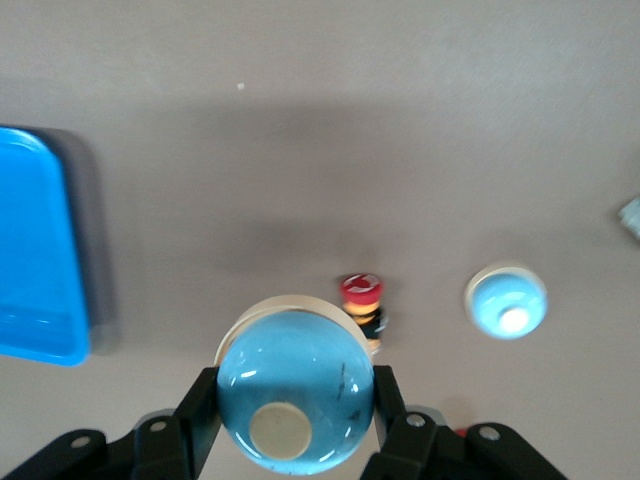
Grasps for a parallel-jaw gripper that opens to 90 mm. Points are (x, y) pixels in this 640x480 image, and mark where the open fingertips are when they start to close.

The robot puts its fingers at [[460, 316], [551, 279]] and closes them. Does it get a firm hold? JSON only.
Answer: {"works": true}

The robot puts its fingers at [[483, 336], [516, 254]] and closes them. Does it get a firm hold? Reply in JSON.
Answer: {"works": true}

